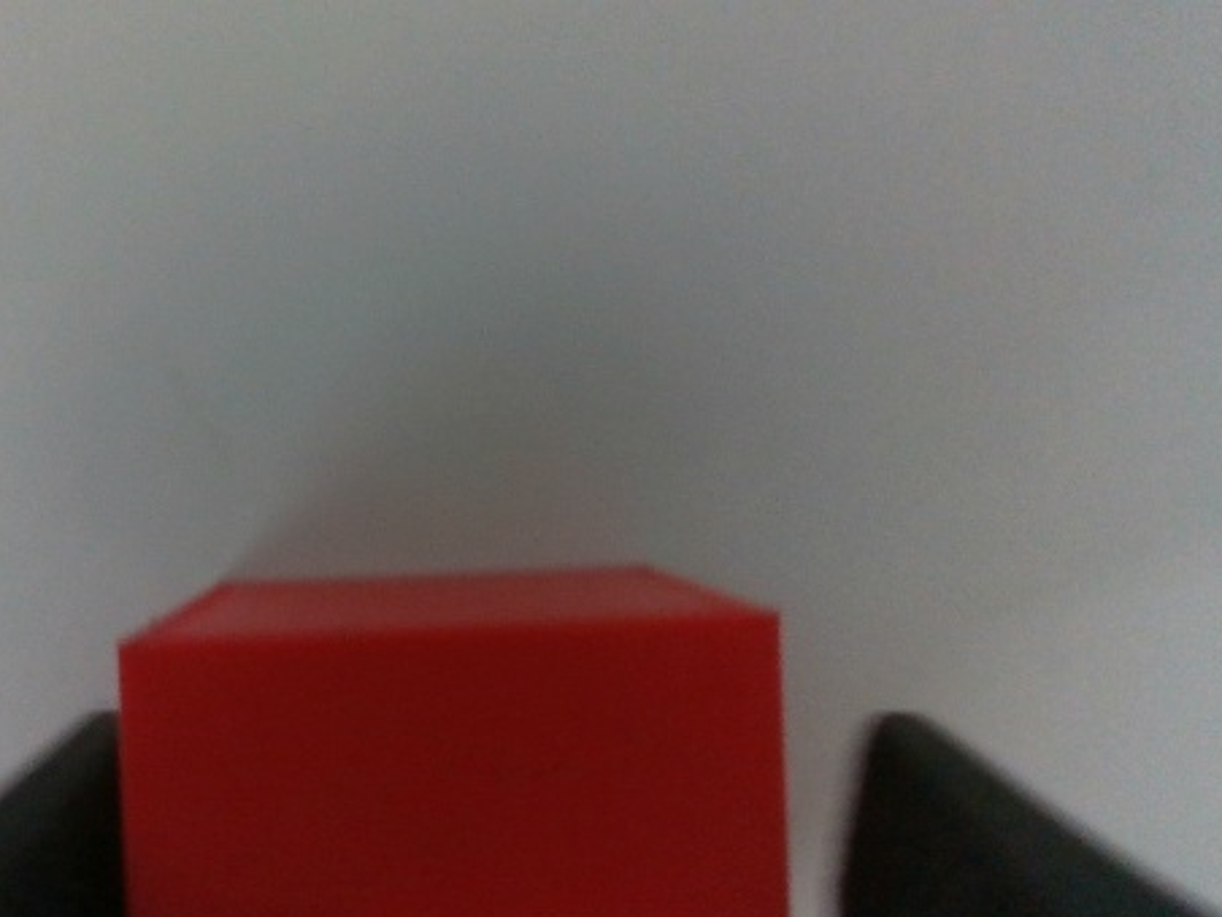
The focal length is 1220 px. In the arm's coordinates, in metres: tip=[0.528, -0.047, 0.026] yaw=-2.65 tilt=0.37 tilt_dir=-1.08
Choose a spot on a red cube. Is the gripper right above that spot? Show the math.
Red cube: at (458, 761)
Spot straight below the gripper: (499, 810)
Gap right in the picture: about -0.005 m
Gap up in the picture: about 0.008 m
Picture right, in the arm's axes = (cos(yaw), sin(yaw)) = (cos(-2.65), sin(-2.65)) = (-0.882, -0.472)
Picture up, in the arm's axes = (-sin(yaw), cos(yaw)) = (0.472, -0.882)
Move = gap right * picture right + gap up * picture up = -0.005 * (-0.882, -0.472) + 0.008 * (0.472, -0.882) = (0.008, -0.005) m
Goal = tip + move = (0.528, -0.047) + (0.008, -0.005) = (0.536, -0.052) m
Length of the move = sqrt(0.008^2 + (-0.005)^2) = 0.009 m
Lined up (within 0.02 m)? 0.009 < 0.02, so yes
